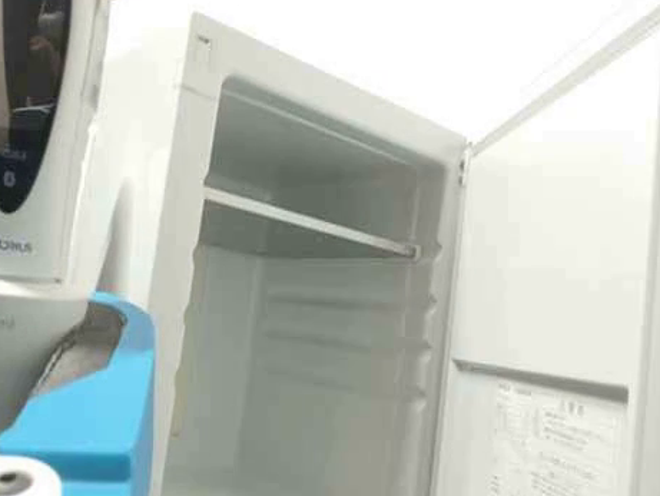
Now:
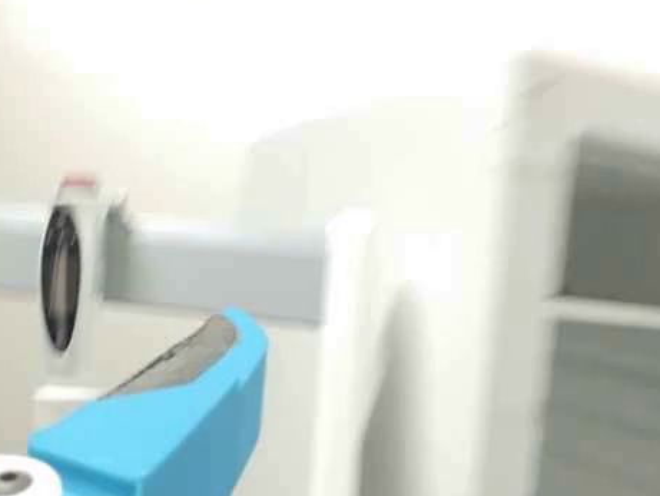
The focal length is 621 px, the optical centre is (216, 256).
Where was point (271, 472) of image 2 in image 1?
hidden
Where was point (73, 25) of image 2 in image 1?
out of view
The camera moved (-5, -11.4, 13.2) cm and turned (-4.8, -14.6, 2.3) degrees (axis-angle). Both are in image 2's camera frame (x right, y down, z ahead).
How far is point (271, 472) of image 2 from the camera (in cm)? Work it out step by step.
In image 1: hidden, so can't triangulate
Depth ≈ 47.9 cm
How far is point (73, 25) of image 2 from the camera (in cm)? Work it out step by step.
In image 1: out of view, so can't triangulate
Depth ≈ 115.9 cm
